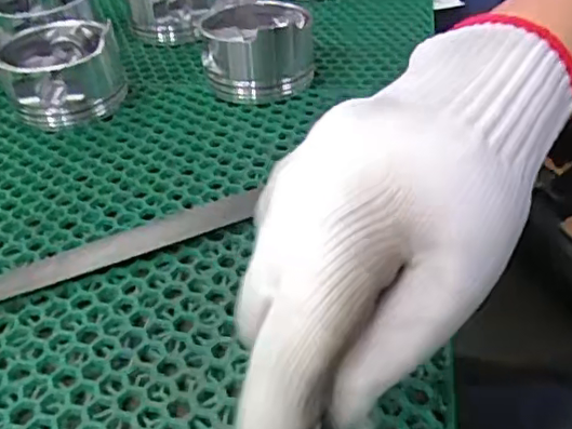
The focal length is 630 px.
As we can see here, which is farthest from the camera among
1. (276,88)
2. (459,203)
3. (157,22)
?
(157,22)

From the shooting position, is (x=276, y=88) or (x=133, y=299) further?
(x=276, y=88)

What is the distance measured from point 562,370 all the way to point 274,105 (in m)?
0.619

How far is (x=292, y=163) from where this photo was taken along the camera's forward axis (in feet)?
0.686

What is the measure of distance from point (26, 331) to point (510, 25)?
9.39 inches

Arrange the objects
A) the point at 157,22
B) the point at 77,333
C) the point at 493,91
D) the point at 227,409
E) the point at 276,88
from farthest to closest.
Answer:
the point at 157,22, the point at 276,88, the point at 77,333, the point at 227,409, the point at 493,91

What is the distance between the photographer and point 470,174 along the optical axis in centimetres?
17.6

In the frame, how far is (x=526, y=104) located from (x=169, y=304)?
18.2 cm

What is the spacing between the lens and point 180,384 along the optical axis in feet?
0.876

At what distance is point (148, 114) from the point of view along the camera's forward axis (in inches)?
16.77

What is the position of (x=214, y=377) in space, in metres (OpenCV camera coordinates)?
(-0.030, 0.069, 0.267)

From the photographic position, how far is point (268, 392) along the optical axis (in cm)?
16.1

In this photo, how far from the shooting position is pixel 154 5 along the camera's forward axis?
48.7 cm

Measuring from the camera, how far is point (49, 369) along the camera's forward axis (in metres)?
0.274

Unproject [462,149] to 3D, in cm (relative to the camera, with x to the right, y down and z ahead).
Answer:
(5.0, -1.8, 18.0)

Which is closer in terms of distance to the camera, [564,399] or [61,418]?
[61,418]

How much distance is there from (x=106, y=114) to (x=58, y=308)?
0.550 feet

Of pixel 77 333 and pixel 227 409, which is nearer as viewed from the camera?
pixel 227 409

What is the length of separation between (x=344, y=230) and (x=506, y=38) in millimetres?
93

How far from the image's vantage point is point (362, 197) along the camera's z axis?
0.551 ft

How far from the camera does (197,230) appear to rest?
1.077ft

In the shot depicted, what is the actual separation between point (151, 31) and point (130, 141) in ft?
0.480

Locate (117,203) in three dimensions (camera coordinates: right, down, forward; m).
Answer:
(-0.095, -0.006, 0.356)
